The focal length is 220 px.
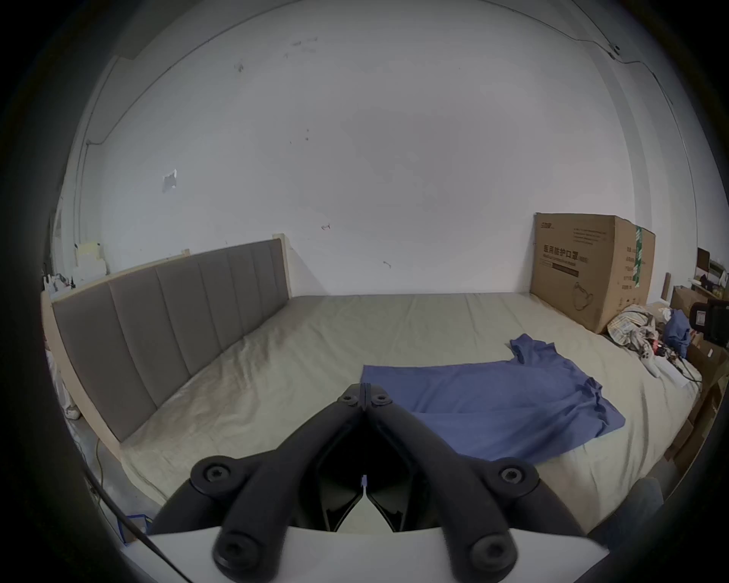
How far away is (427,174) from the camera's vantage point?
98.8 cm

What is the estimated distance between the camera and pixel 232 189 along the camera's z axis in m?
1.106

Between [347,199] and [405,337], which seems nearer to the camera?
[405,337]

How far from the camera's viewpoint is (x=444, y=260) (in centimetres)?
111.7

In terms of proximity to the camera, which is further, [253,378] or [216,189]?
[216,189]

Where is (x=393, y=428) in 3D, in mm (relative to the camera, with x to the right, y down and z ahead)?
(11, 50, 69)

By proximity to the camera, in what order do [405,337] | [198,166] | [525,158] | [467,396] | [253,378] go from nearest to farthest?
1. [467,396]
2. [253,378]
3. [405,337]
4. [525,158]
5. [198,166]

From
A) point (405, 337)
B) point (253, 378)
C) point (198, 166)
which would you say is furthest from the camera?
point (198, 166)

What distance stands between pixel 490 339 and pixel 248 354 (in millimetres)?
806

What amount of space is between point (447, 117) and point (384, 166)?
47.7cm

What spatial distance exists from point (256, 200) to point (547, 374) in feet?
5.110

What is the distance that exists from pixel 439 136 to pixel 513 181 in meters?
0.487

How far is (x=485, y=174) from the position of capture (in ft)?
3.092

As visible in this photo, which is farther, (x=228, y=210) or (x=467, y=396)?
(x=228, y=210)

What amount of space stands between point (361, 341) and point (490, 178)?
107.8 centimetres

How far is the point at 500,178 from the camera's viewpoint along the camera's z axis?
3.065 ft

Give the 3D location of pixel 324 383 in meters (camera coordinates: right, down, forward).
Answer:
(-0.100, 0.225, 0.498)

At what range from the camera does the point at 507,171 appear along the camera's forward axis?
2.995ft

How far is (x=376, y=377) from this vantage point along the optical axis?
51.3 cm

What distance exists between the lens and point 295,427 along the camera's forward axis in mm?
361

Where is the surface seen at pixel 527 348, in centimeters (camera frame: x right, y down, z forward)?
(49.2, 17.1, 51.9)

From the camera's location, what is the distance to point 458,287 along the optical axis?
3.774 ft

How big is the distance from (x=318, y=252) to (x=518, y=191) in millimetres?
1214
